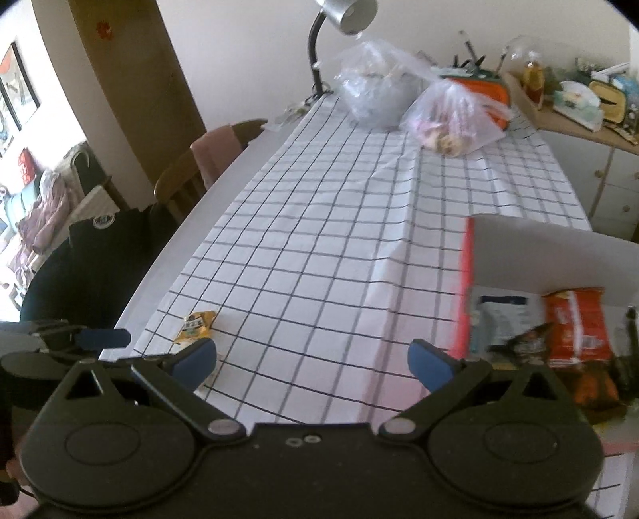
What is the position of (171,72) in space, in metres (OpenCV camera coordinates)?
(-1.241, -1.738, 1.934)

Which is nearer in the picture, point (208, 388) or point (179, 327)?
point (208, 388)

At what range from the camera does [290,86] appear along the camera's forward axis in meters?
0.960

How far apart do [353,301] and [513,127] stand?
64.5 centimetres

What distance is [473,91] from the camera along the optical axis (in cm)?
47.6

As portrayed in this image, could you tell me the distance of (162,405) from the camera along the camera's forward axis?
64 mm

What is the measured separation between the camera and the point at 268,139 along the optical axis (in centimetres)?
76.4

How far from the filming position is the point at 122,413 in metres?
0.052

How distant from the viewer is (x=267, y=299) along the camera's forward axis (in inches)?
15.47

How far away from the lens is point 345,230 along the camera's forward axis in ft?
1.467

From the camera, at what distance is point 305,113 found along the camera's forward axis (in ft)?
2.738

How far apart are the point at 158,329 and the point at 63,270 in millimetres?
504

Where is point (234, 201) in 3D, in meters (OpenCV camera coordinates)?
(-0.162, -0.143, 0.576)

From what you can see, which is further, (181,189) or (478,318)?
(181,189)

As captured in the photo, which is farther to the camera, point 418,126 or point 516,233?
point 418,126

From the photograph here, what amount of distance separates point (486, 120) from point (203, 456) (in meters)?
0.615

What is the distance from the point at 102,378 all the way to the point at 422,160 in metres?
0.598

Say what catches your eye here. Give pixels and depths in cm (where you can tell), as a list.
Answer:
- orange chip bag (575, 323)
- white-and-blue packet (505, 315): 27.6 cm
